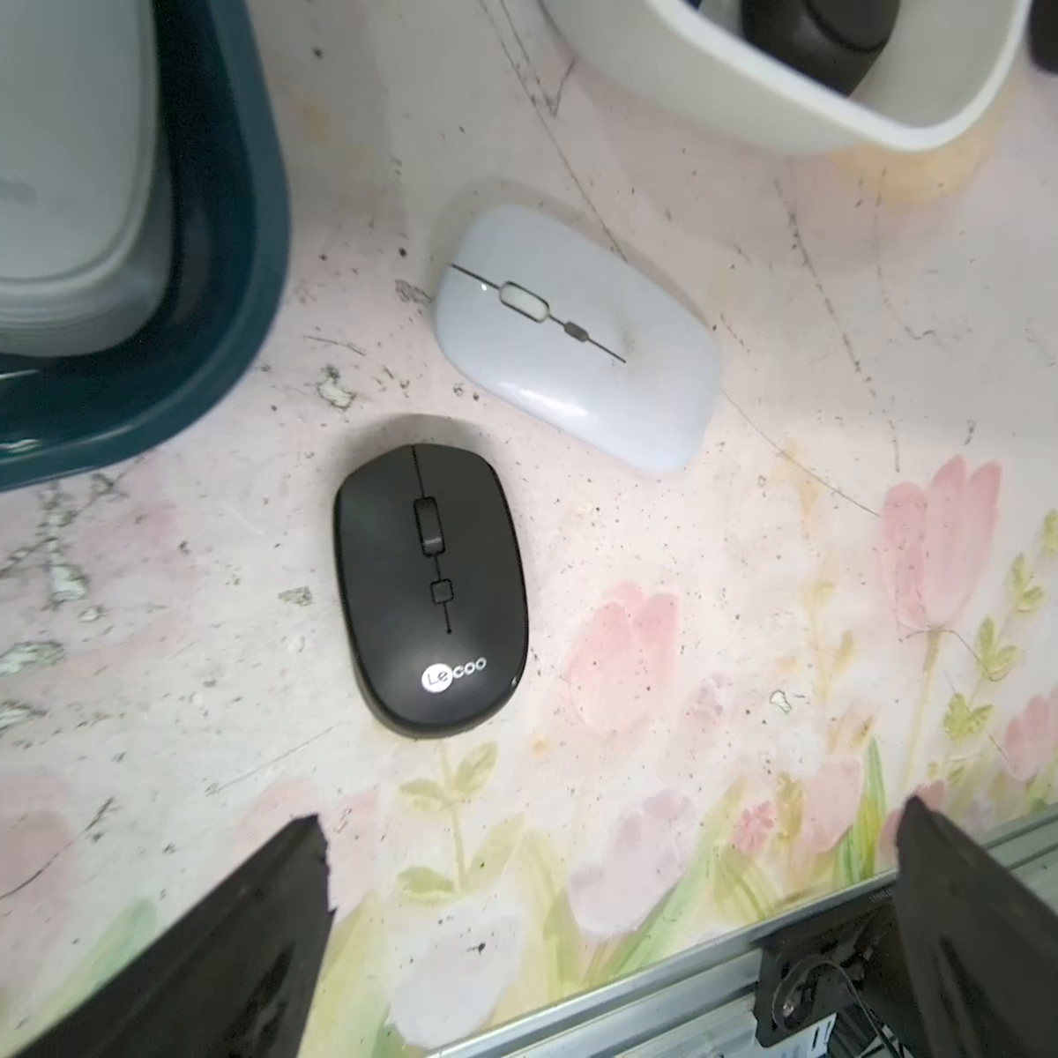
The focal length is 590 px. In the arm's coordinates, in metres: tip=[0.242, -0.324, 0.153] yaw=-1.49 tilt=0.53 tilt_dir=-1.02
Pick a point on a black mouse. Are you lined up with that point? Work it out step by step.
Black mouse: pixel (425, 534)
Spot straight below the gripper: (453, 605)
Error right in the image ≈ -0.006 m
Error up in the image ≈ 0.022 m
Image right, in the arm's axes = (cos(yaw), sin(yaw)) = (cos(-1.49), sin(-1.49)) = (0.081, -0.997)
Image up, in the arm's axes = (-sin(yaw), cos(yaw)) = (0.997, 0.081)
Move = error right * image right + error up * image up = -0.006 * (0.081, -0.997) + 0.022 * (0.997, 0.081) = (0.021, 0.008) m
New position = tip + move = (0.242, -0.324) + (0.021, 0.008) = (0.263, -0.316) m
Length of the move = sqrt(0.021^2 + 0.008^2) = 0.022 m
Lined up (within 0.02 m)? 0.022 >= 0.02, so no
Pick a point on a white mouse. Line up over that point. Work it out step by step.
White mouse: pixel (560, 328)
Spot straight below the gripper: (453, 605)
Error right in the image ≈ 0.040 m
Error up in the image ≈ 0.081 m
Image right, in the arm's axes = (cos(yaw), sin(yaw)) = (cos(-1.49), sin(-1.49)) = (0.081, -0.997)
Image up, in the arm's axes = (-sin(yaw), cos(yaw)) = (0.997, 0.081)
Move = error right * image right + error up * image up = 0.040 * (0.081, -0.997) + 0.081 * (0.997, 0.081) = (0.084, -0.033) m
New position = tip + move = (0.242, -0.324) + (0.084, -0.033) = (0.326, -0.357) m
Length of the move = sqrt(0.084^2 + (-0.033)^2) = 0.090 m
Already lined up (within 0.02 m)? 0.090 >= 0.02, so no
